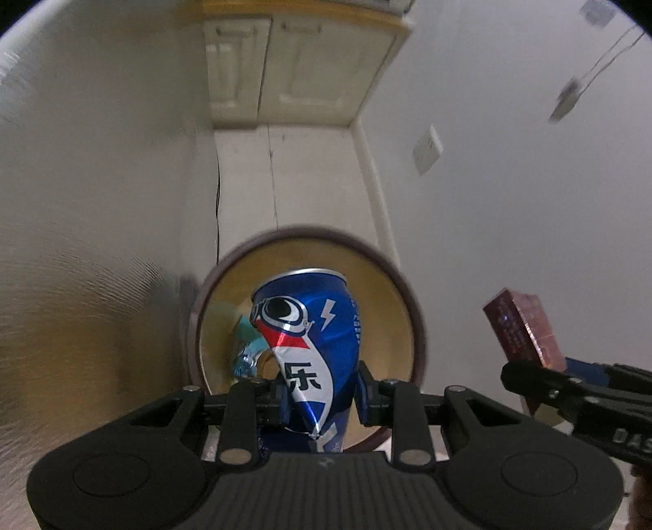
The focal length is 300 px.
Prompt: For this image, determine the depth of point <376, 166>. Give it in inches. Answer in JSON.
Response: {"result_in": 35.7}

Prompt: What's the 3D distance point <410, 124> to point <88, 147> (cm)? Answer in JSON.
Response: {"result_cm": 76.9}

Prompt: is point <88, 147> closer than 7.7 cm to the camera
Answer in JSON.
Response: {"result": false}

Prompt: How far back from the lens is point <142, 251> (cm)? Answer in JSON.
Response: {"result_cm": 25.2}

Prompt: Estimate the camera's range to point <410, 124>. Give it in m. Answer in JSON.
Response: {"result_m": 0.697}

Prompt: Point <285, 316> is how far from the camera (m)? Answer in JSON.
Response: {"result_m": 0.115}

